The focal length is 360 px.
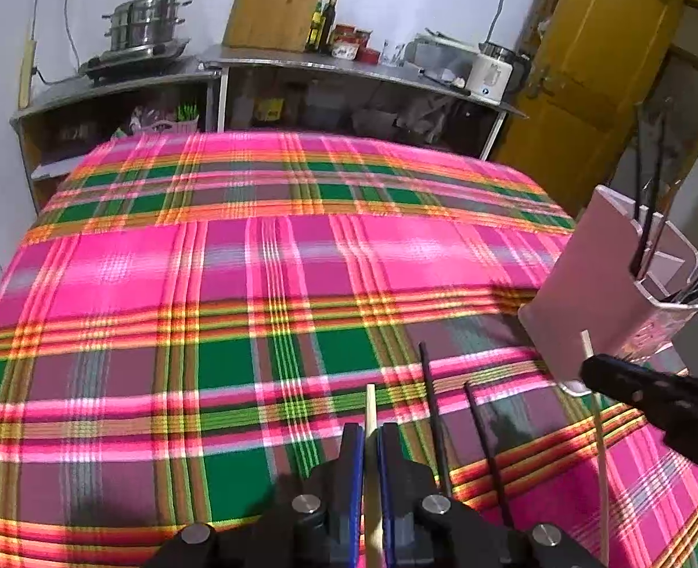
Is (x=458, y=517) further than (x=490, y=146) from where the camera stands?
No

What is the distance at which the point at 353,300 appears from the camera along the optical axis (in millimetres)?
266

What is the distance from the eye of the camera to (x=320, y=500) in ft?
0.24

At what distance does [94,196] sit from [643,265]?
497mm

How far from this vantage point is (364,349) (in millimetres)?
235

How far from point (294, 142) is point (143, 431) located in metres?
0.42

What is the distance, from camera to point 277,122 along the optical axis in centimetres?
135.5

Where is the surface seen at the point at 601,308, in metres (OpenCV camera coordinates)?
(0.183, 0.011, 0.213)

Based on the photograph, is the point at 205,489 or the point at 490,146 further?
the point at 490,146

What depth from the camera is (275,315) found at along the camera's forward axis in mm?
241

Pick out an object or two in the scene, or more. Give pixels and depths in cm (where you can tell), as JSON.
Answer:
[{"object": "cutting board", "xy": [275, 2]}, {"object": "yellow door", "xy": [598, 74], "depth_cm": 115.3}, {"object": "steamer pot", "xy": [145, 21]}, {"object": "metal shelf", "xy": [273, 65]}, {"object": "plaid tablecloth", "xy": [239, 295], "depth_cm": 24.7}, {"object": "pale wooden chopstick", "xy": [373, 563]}]

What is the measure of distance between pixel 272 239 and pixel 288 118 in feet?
4.14

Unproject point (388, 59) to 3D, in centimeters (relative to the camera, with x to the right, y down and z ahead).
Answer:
(14.8, -98.0, 131.3)

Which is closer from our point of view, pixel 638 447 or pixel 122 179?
pixel 638 447

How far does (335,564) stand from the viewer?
0.06 meters

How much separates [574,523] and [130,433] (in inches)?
11.11

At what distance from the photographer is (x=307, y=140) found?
491mm

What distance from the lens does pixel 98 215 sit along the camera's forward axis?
289 millimetres
